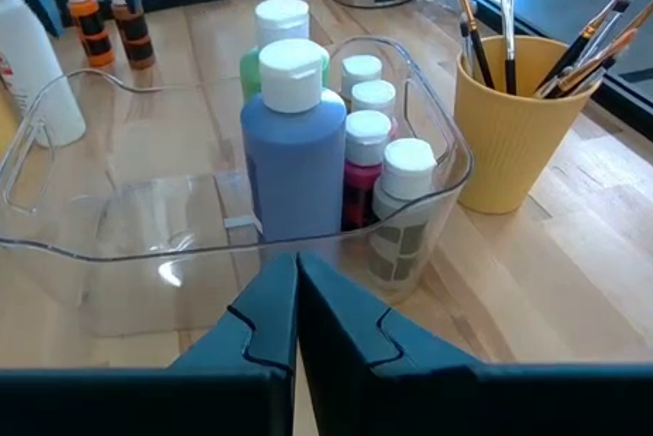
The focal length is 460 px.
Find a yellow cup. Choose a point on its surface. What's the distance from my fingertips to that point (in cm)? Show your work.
Where the fingertips would meet: at (305, 272), depth ≈ 10.9 cm
Yellow cup: at (514, 127), depth ≈ 27.6 cm
Forward = object depth − fingertip depth = 27.6 − 10.9 = 16.7 cm
Right of the fingertips ≈ 14.2 cm
Down from the fingertips ≈ -5.9 cm
Total distance = √(forward² + right² + down²) = √(16.7² + 14.2² + (-5.9)²) = 22.7 cm
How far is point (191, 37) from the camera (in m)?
0.602
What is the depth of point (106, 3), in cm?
66.6
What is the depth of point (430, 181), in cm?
24.4
